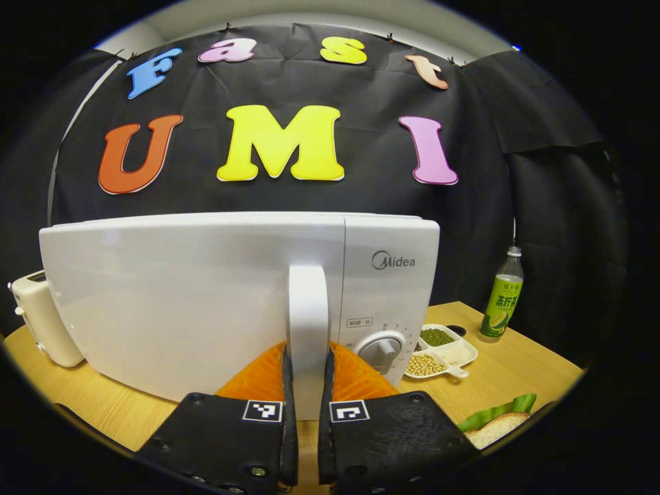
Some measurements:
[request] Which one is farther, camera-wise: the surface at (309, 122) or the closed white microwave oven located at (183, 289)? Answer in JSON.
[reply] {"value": "surface at (309, 122)"}
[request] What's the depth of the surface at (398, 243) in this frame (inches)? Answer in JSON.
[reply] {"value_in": 5.3}
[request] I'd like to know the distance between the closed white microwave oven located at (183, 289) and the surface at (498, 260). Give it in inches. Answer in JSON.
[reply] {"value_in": 35.0}
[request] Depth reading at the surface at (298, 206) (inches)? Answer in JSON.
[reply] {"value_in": 21.7}
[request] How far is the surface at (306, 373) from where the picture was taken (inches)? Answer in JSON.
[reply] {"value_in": 4.3}
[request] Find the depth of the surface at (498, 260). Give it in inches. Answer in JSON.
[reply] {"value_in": 25.1}
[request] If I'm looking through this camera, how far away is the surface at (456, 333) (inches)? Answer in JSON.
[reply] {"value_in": 14.1}
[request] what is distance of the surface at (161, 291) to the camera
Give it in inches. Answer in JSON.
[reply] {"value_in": 4.5}
